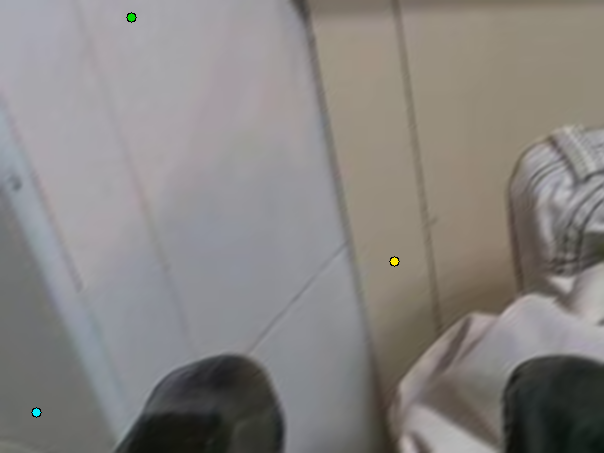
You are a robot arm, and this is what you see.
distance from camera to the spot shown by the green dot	412 millimeters
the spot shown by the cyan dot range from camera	448 millimeters
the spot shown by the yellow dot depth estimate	593 millimeters
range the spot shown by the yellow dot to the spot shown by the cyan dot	264 millimeters
